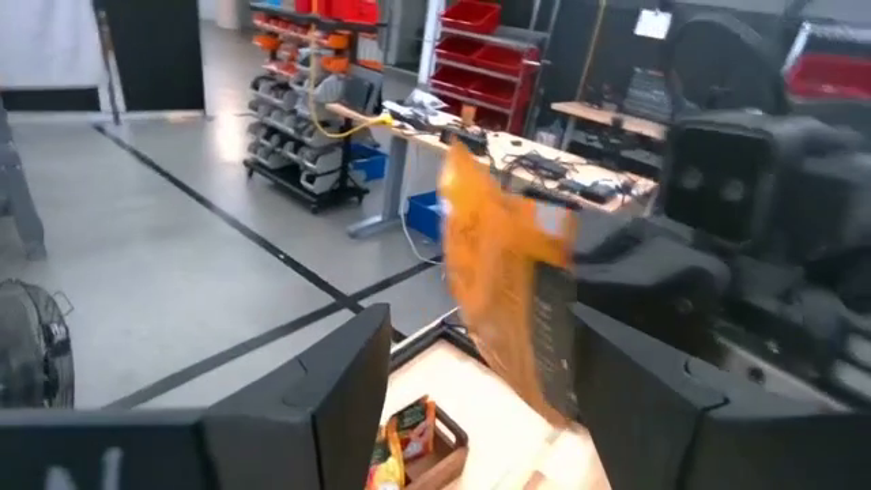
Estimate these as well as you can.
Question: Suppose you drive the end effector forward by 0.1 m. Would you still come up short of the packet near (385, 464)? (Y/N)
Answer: Y

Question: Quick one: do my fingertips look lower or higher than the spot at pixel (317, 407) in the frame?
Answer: In the frame, the fingertips appear higher than the spot at pixel (317, 407).

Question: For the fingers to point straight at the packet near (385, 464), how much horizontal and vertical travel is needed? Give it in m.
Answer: Adjust 0.069 m to the left and 0.326 m down.

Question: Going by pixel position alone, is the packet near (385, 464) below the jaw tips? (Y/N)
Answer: Y.

